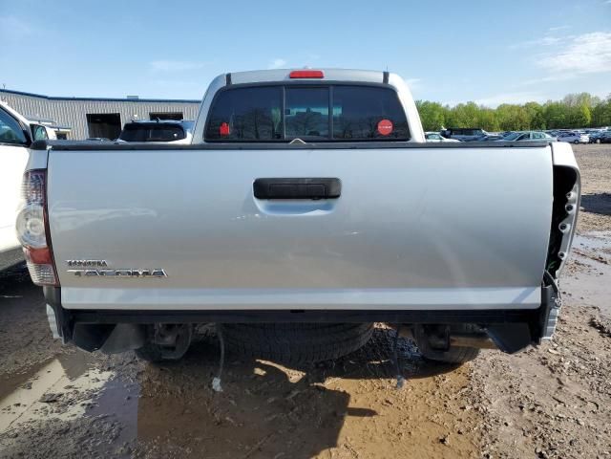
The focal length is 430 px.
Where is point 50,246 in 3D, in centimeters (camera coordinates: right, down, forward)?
(-120, 8, 201)

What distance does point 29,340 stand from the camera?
4.14m

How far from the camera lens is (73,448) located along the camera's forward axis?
2.58 meters

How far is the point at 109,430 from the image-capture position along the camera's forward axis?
9.00ft

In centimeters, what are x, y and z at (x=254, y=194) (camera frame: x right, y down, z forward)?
(-24, -16, 196)

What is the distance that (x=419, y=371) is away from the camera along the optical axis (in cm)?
343

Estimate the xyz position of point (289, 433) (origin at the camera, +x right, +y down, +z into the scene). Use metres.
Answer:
(-0.10, 1.29, 2.70)

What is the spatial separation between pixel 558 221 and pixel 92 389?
131 inches

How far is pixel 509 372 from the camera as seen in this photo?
11.1ft

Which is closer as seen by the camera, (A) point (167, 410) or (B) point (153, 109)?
(A) point (167, 410)

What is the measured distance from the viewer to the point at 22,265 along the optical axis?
6559 millimetres

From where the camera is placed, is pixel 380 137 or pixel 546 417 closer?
pixel 546 417

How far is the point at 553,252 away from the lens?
2059mm

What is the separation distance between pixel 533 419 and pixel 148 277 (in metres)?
2.58

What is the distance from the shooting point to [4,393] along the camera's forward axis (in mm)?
3225

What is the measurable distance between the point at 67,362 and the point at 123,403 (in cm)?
100

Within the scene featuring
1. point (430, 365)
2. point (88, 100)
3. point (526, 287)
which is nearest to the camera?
point (526, 287)

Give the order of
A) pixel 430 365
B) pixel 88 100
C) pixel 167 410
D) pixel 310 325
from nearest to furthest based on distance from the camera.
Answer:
pixel 310 325, pixel 167 410, pixel 430 365, pixel 88 100

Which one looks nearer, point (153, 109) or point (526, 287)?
point (526, 287)

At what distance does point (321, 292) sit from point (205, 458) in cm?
130

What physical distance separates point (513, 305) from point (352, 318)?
77 centimetres

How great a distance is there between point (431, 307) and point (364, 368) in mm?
1612

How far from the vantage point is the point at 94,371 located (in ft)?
11.5
